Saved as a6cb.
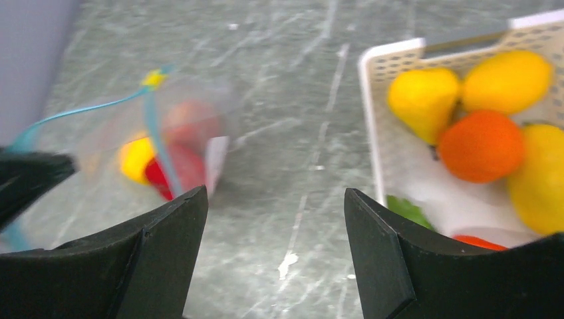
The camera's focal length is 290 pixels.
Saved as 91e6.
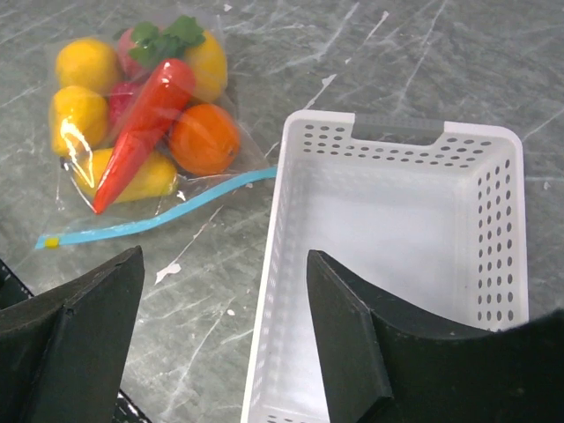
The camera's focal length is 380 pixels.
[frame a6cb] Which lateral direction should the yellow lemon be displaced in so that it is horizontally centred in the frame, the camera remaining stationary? left
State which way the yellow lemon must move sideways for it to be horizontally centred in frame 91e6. right
